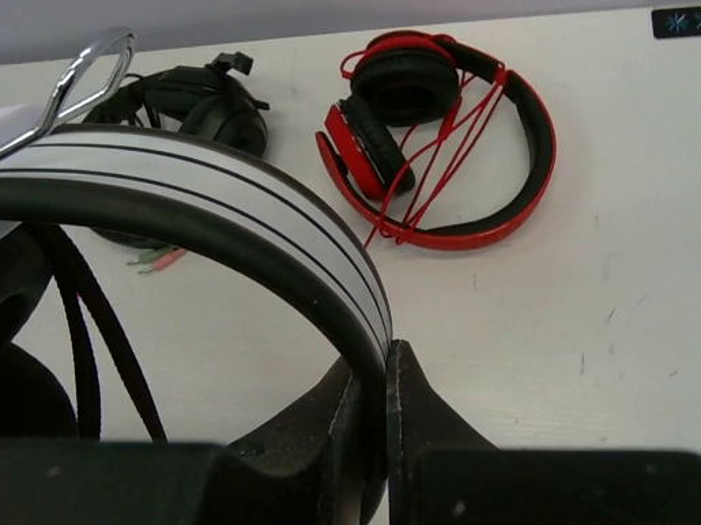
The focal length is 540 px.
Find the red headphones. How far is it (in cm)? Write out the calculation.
Position in the image: (407, 83)
Opposite edges: (340, 101), (542, 194)
Apparent span = √((542 − 340)² + (194 − 101)²) = 222 px
Real span ≈ 16.7 cm
Distance from the camera = focal length × real span ÷ apparent span = 540 × 16.7 ÷ 222 = 40.6 cm
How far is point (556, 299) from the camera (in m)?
0.413
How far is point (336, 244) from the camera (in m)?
0.116
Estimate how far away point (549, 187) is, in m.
0.442
